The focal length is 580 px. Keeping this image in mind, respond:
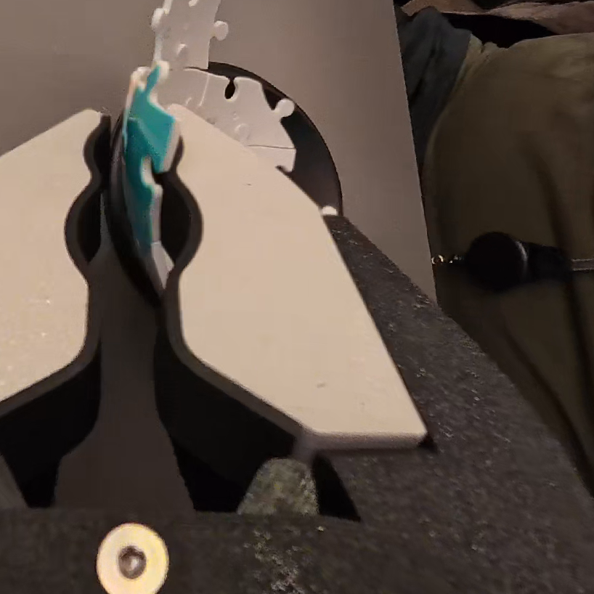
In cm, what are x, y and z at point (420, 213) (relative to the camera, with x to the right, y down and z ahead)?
(4.6, -3.7, 25.3)

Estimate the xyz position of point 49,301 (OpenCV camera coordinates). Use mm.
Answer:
(-33, 1, 75)

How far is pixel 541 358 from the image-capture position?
385mm

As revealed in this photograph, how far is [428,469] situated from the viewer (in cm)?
7.2

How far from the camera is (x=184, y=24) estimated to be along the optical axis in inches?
5.49

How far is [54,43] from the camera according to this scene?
0.148 meters

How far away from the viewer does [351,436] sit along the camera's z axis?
7.3 cm

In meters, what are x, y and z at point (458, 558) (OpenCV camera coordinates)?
(0.013, 0.022, 0.067)

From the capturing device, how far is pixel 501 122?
1.353ft

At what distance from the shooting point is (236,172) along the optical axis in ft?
0.338

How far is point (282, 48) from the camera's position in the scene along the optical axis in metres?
0.208

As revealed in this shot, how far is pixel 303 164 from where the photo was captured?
19.8 cm

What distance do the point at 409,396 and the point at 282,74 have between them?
159 mm
